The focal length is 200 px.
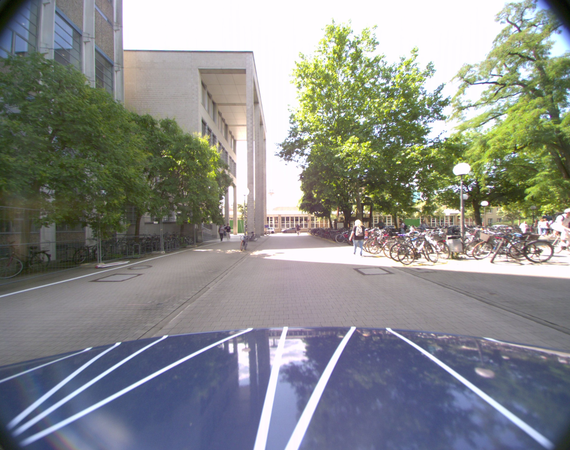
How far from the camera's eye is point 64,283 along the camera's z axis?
19.2 feet

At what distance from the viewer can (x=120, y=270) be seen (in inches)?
298

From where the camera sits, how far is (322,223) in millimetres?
52122

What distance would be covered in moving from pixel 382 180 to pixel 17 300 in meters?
24.8

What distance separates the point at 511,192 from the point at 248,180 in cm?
3723

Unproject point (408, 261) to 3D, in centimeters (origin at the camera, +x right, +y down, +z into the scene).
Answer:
(487, 137, 795)

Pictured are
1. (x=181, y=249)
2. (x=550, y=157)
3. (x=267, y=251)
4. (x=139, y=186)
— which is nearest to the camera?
(x=139, y=186)

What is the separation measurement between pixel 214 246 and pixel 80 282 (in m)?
9.99

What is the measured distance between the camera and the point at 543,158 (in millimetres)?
20455

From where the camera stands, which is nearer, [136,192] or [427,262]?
[427,262]

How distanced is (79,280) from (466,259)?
1316 centimetres

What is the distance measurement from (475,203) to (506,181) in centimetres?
429

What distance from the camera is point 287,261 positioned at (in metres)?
9.00

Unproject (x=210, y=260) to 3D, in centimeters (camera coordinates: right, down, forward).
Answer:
(-360, 159, 953)

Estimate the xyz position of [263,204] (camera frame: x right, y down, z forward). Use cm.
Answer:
(-348, -344, 3087)

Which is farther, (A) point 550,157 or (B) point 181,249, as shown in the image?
(A) point 550,157

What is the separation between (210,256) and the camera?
10.9 meters

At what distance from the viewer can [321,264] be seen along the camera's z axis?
820cm

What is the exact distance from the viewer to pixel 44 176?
5.42 metres

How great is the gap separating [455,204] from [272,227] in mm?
35596

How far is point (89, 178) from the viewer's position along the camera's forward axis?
621 cm

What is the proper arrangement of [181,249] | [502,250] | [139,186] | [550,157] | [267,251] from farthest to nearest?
[550,157] → [181,249] → [267,251] → [139,186] → [502,250]

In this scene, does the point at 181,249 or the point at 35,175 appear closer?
the point at 35,175
